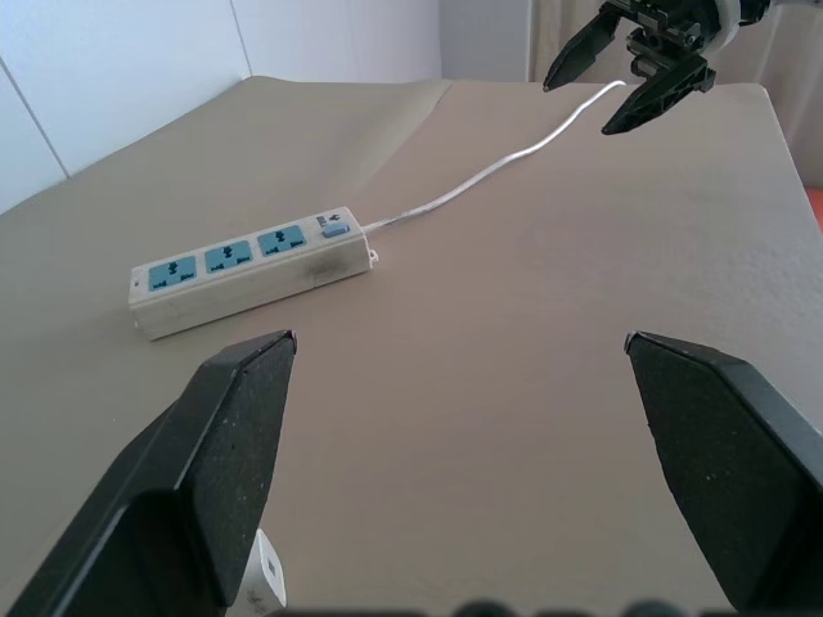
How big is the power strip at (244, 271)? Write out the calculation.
Actual span ~ 17.2 cm
Edges: (130, 307), (364, 234)
Apparent span = sqrt((364 - 130)**2 + (307 - 234)**2) = 245 px
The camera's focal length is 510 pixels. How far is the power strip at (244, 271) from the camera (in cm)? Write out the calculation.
Depth = focal length * actual span / apparent span = 510 * 17.2 / 245 = 35.8 cm
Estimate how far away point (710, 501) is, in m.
0.077
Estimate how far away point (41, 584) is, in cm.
5.1
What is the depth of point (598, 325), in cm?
33.0
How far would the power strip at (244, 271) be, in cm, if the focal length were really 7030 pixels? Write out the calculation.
Depth = focal length * actual span / apparent span = 7030 * 17.2 / 245 = 493.5 cm
